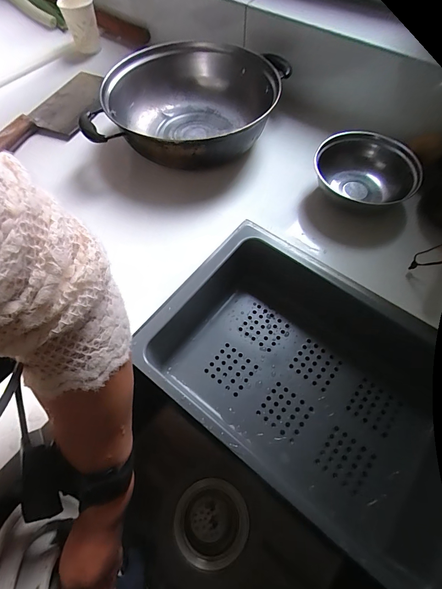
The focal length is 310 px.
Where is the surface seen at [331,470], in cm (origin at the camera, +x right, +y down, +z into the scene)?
(13.5, 21.4, 38.0)

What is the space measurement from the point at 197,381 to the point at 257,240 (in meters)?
0.215

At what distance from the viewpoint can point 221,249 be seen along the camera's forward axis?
1.428ft

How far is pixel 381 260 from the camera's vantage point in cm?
42.6

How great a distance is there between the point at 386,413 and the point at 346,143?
39.8cm

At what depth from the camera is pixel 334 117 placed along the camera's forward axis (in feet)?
2.578

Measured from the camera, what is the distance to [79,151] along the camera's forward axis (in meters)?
0.553

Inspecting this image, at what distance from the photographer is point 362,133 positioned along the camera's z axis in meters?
0.480

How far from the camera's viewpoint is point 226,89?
0.575 metres

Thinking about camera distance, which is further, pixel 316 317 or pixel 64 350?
pixel 316 317

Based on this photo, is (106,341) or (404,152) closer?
(106,341)

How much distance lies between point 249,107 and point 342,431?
0.552m

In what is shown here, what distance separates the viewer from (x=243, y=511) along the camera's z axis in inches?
18.09

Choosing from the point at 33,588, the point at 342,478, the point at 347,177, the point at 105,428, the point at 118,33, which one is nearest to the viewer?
the point at 105,428

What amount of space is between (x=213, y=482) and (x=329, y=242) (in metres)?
0.403

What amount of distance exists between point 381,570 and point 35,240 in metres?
0.375

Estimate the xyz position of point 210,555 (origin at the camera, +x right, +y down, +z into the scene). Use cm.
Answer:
(-1.4, 36.5, 43.6)

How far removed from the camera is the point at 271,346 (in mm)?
455

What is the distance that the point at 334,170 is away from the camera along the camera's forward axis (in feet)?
1.631

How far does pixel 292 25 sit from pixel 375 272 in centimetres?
46.6

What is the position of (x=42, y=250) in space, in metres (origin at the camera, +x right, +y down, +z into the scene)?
(-0.096, -0.023, 0.167)

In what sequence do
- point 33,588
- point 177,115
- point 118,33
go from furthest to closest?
point 118,33 → point 177,115 → point 33,588

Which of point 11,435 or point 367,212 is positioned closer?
point 11,435
